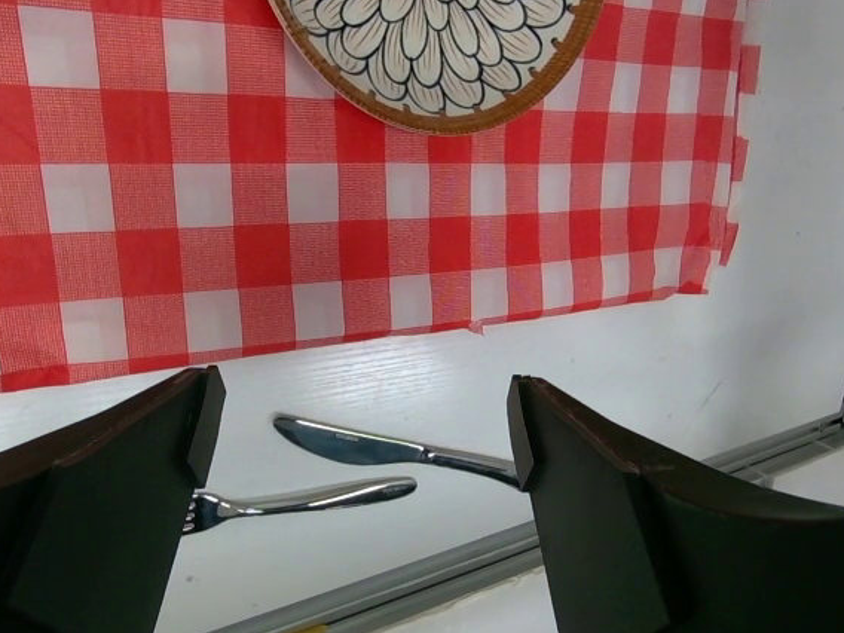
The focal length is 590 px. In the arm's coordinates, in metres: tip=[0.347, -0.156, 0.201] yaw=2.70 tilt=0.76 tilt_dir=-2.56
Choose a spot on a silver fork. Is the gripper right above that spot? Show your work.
Silver fork: pixel (211, 508)
Going straight down, the gripper lands at: (224, 273)
Error right in the picture ≈ -0.014 m
Error up in the picture ≈ -0.144 m
Picture right, in the arm's axes = (cos(yaw), sin(yaw)) = (cos(2.70), sin(2.70)) = (-0.904, 0.427)
Picture up, in the arm's axes = (-sin(yaw), cos(yaw)) = (-0.427, -0.904)
Move = error right × picture right + error up × picture up = -0.014 × (-0.904, 0.427) + (-0.144) × (-0.427, -0.904) = (0.074, 0.124) m
Target = tip + move = (0.347, -0.156) + (0.074, 0.124) = (0.421, -0.032) m
Length of the move = √(0.074² + 0.124²) = 0.144 m
Lined up (within 0.02 m)? 0.144 ≥ 0.02, so no
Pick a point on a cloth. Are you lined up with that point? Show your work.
Cloth: pixel (144, 192)
Going straight down, the gripper lands at: (224, 273)
Error right in the picture ≈ -0.035 m
Error up in the picture ≈ 0.042 m
Picture right, in the arm's axes = (cos(yaw), sin(yaw)) = (cos(2.70), sin(2.70)) = (-0.904, 0.427)
Picture up, in the arm's axes = (-sin(yaw), cos(yaw)) = (-0.427, -0.904)
Move = error right × picture right + error up × picture up = -0.035 × (-0.904, 0.427) + 0.042 × (-0.427, -0.904) = (0.014, -0.053) m
Target = tip + move = (0.347, -0.156) + (0.014, -0.053) = (0.361, -0.209) m
Length of the move = √(0.014² + (-0.053)²) = 0.055 m
Lined up (within 0.02 m)? 0.055 ≥ 0.02, so no
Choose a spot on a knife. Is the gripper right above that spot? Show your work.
Knife: pixel (341, 445)
Going straight down, the gripper lands at: (224, 273)
Error right in the picture ≈ 0.069 m
Error up in the picture ≈ -0.118 m
Picture right, in the arm's axes = (cos(yaw), sin(yaw)) = (cos(2.70), sin(2.70)) = (-0.904, 0.427)
Picture up, in the arm's axes = (-sin(yaw), cos(yaw)) = (-0.427, -0.904)
Move = error right × picture right + error up × picture up = 0.069 × (-0.904, 0.427) + (-0.118) × (-0.427, -0.904) = (-0.012, 0.136) m
Target = tip + move = (0.347, -0.156) + (-0.012, 0.136) = (0.335, -0.020) m
Length of the move = √((-0.012)² + 0.136²) = 0.137 m
Lined up (within 0.02 m)? 0.137 ≥ 0.02, so no
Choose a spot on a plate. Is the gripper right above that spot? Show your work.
Plate: pixel (446, 46)
Going straight down, the gripper lands at: (224, 273)
Error right in the picture ≈ 0.126 m
Error up in the picture ≈ 0.119 m
Picture right, in the arm's axes = (cos(yaw), sin(yaw)) = (cos(2.70), sin(2.70)) = (-0.904, 0.427)
Picture up, in the arm's axes = (-sin(yaw), cos(yaw)) = (-0.427, -0.904)
Move = error right × picture right + error up × picture up = 0.126 × (-0.904, 0.427) + 0.119 × (-0.427, -0.904) = (-0.165, -0.054) m
Target = tip + move = (0.347, -0.156) + (-0.165, -0.054) = (0.182, -0.210) m
Length of the move = √((-0.165)² + (-0.054)²) = 0.174 m
Lined up (within 0.02 m)? 0.174 ≥ 0.02, so no
